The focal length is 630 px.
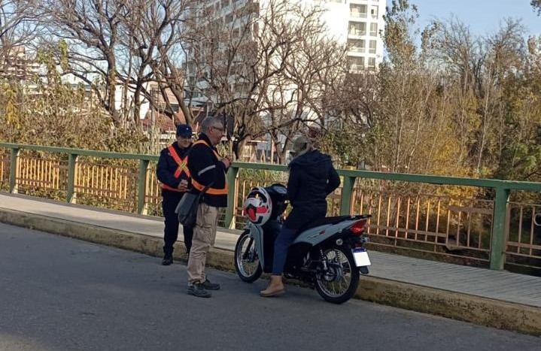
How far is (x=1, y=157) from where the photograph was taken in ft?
54.1

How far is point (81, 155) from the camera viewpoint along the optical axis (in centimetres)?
1339

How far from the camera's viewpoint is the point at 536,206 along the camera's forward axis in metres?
7.19

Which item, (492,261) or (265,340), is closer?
(265,340)

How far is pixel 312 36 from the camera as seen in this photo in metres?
26.7

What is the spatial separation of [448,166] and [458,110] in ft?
19.3

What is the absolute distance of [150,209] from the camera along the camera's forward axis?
12219 mm

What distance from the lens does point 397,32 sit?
20625mm

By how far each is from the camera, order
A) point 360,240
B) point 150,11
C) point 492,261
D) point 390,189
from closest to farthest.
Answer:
point 360,240
point 492,261
point 390,189
point 150,11

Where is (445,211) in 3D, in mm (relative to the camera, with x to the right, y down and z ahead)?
(2321, 478, 8320)

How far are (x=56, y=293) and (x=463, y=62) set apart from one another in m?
33.8

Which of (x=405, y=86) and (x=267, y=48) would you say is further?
(x=267, y=48)

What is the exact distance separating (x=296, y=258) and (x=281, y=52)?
19636mm

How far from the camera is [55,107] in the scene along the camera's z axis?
18.5m

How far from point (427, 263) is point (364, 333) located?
8.99 feet

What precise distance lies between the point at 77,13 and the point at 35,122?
636cm

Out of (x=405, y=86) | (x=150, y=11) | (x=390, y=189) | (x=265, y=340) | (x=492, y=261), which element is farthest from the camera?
(x=150, y=11)

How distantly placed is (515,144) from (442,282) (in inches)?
688

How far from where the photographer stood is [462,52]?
37.2m

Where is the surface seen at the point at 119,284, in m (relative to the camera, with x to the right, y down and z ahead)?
(-1.73, 1.25, 7.18)

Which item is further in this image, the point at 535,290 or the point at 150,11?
the point at 150,11

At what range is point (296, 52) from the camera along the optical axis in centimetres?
2617

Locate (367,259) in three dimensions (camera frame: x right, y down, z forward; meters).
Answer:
(0.97, 0.84, 6.29)
